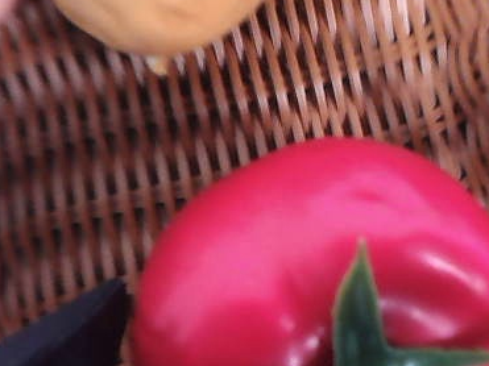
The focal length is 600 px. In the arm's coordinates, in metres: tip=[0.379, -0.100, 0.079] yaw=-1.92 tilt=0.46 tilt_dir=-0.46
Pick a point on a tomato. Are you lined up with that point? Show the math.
Tomato: pixel (326, 307)
Going straight down, the gripper lands at: (339, 291)
Gap right in the picture ≈ -0.004 m
Gap up in the picture ≈ 0.001 m
Picture right, in the arm's axes = (cos(yaw), sin(yaw)) = (cos(-1.92), sin(-1.92)) = (-0.342, -0.940)
Picture up, in the arm's axes = (-sin(yaw), cos(yaw)) = (0.940, -0.342)
Move = gap right × picture right + gap up × picture up = -0.004 × (-0.342, -0.940) + 0.001 × (0.940, -0.342) = (0.002, 0.003) m
Target = tip + move = (0.379, -0.100) + (0.002, 0.003) = (0.381, -0.097) m
Distance to move = √(0.002² + 0.003²) = 0.004 m
Lined up (within 0.02 m)? 0.004 < 0.02, so yes
